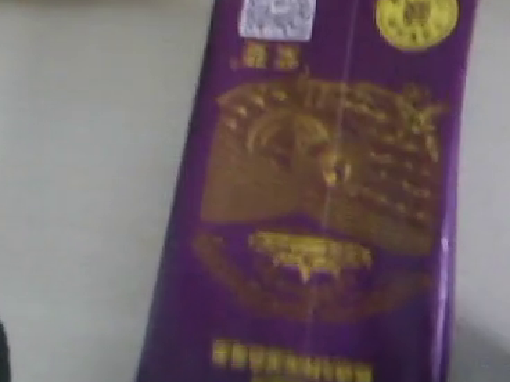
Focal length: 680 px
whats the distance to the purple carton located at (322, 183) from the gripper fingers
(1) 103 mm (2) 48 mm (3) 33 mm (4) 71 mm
3
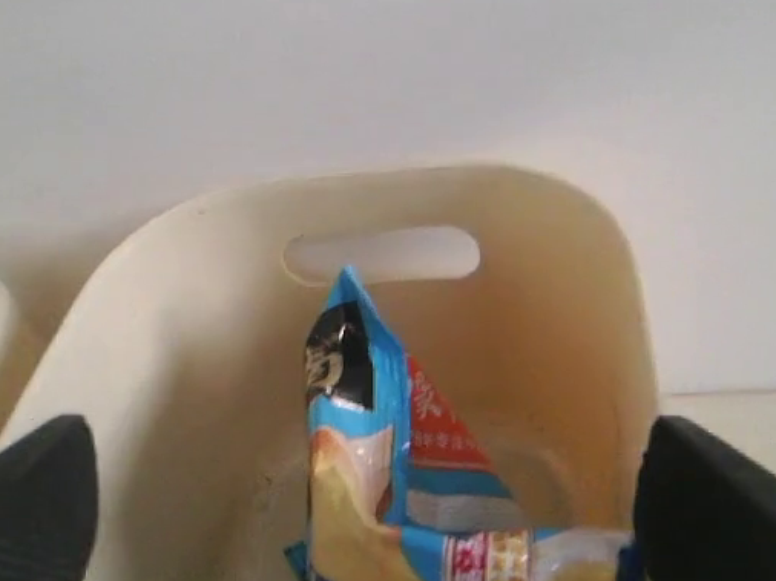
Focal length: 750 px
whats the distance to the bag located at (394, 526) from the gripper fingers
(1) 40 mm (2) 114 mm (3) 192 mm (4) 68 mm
4
